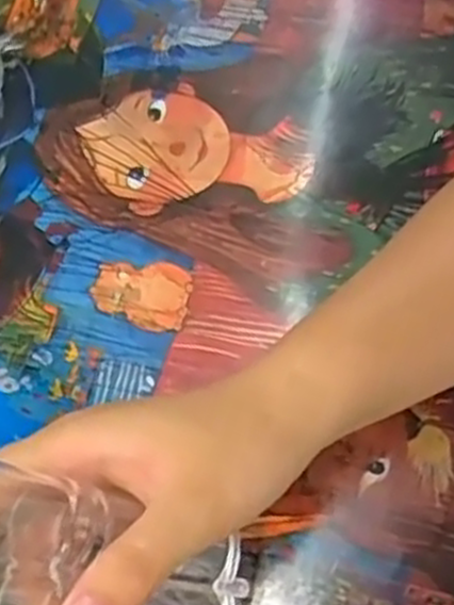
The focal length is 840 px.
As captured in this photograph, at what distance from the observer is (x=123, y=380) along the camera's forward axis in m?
0.41

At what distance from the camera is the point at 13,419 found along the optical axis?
39.7 centimetres

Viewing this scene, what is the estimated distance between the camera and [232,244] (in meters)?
0.43

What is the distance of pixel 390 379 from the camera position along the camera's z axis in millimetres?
327

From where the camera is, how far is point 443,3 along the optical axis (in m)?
0.48

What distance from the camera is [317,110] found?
45.7cm

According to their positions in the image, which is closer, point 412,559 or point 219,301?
point 412,559

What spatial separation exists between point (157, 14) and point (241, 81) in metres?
0.07

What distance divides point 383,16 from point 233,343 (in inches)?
8.48

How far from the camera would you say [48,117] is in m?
0.46

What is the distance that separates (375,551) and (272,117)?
0.759ft

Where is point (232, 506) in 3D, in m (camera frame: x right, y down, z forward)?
(0.002, 0.064, 0.270)

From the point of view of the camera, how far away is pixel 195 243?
1.410 ft

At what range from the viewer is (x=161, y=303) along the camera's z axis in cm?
41.9

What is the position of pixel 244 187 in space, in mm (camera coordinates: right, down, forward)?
(9, -61, 439)

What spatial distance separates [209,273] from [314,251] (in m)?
0.05

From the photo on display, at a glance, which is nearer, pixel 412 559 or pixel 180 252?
pixel 412 559

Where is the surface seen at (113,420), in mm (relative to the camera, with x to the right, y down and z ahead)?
(-38, 39, 280)

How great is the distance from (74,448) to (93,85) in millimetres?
263

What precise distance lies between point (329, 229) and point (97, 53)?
0.17 metres
